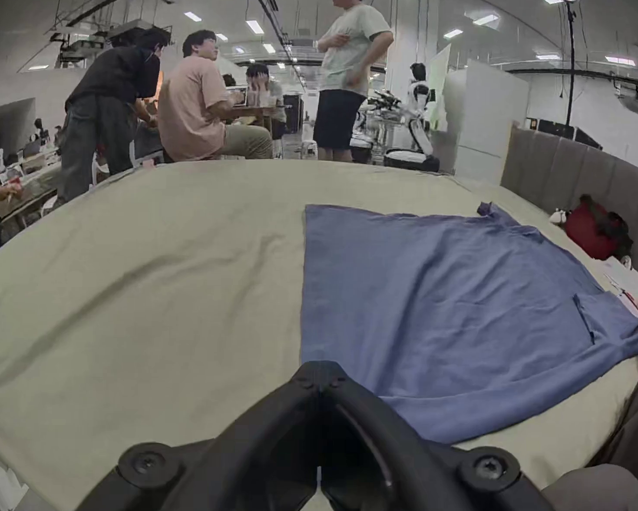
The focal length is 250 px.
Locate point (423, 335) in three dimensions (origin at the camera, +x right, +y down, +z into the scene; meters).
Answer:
(0.104, 0.079, 0.223)

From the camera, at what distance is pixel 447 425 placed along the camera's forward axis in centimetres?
13.8

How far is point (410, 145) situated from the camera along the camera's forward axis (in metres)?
3.085

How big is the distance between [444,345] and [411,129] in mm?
3183

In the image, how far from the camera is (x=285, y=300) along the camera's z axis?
0.876 feet

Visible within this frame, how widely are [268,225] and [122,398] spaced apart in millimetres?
345

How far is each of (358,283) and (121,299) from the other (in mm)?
293

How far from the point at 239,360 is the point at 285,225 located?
275 millimetres

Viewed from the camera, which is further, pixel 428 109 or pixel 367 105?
pixel 367 105

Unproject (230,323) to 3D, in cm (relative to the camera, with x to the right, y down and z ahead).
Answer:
(-8.8, 6.8, 23.0)

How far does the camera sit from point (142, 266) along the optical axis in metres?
0.293

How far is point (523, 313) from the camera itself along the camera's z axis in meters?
0.244

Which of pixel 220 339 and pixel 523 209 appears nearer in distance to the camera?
pixel 220 339

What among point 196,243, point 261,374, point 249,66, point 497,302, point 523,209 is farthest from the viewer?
point 249,66

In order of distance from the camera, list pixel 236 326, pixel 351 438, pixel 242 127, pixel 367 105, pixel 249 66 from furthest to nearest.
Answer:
pixel 367 105, pixel 249 66, pixel 242 127, pixel 236 326, pixel 351 438

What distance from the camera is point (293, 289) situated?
11.20 inches

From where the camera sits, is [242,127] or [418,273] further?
[242,127]

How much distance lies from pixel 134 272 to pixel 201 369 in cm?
19.9

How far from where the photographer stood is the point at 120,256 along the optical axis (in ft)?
1.012

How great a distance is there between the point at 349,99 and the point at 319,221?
1.233 m

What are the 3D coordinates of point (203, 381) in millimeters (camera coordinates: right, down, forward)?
(-95, 103, 171)

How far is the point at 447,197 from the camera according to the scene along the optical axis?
0.708 m

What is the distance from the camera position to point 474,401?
0.496ft
